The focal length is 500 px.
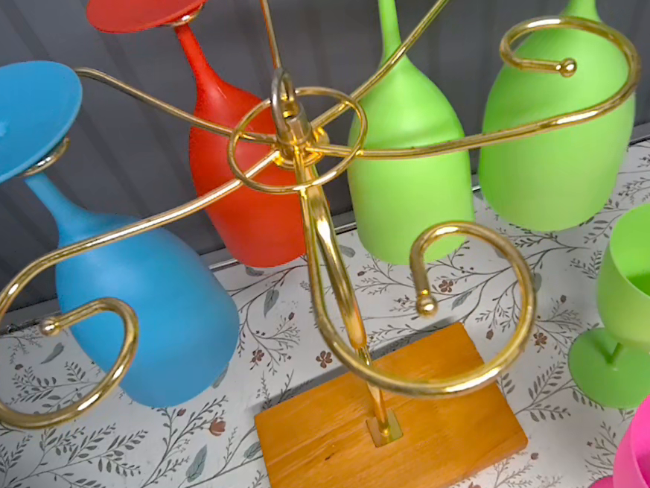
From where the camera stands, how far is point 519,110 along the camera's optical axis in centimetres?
21.5

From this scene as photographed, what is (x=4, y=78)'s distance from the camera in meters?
0.23

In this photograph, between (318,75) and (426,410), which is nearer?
(426,410)

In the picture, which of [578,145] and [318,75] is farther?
[318,75]

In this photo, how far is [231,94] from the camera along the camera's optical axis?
30.3 centimetres

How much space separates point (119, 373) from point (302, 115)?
0.11m

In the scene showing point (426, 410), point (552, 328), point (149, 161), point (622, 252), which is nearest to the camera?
point (622, 252)

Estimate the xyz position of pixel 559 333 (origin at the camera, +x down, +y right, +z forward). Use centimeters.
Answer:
(8.2, 23.1, 46.8)

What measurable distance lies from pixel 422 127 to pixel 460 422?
0.829 feet

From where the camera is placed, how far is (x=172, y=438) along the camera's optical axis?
0.49m

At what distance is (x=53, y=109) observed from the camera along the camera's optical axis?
0.693 ft

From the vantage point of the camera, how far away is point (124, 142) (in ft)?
1.70

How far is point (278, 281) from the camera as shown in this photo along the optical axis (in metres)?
0.57

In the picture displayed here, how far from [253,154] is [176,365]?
0.12 m

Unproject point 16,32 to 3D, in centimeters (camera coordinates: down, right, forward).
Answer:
(-15.7, -24.4, 43.3)

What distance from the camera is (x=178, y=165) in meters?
0.55

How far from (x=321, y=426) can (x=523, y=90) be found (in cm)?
32.6

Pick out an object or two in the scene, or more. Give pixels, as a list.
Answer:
- red glass [243, 199]
- blue glass [150, 314]
- wine glass rack [380, 461]
